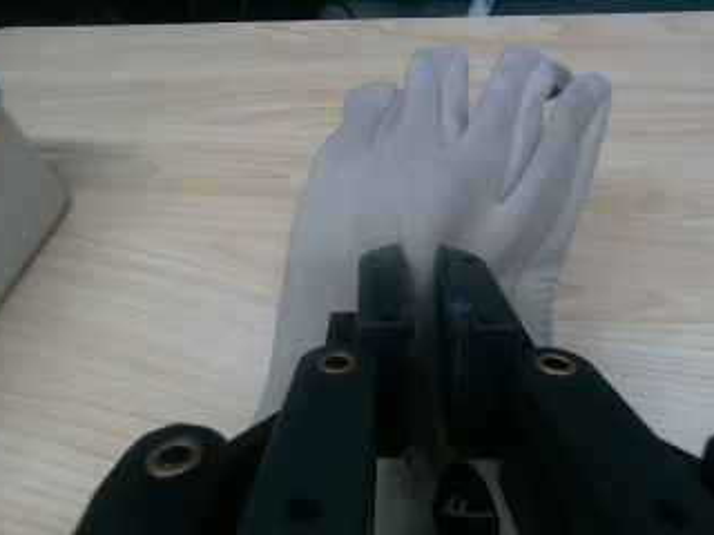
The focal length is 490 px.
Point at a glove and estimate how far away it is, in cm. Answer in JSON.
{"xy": [427, 179], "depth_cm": 13.6}
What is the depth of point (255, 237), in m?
0.268
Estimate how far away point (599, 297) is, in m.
0.216
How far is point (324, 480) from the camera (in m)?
0.052
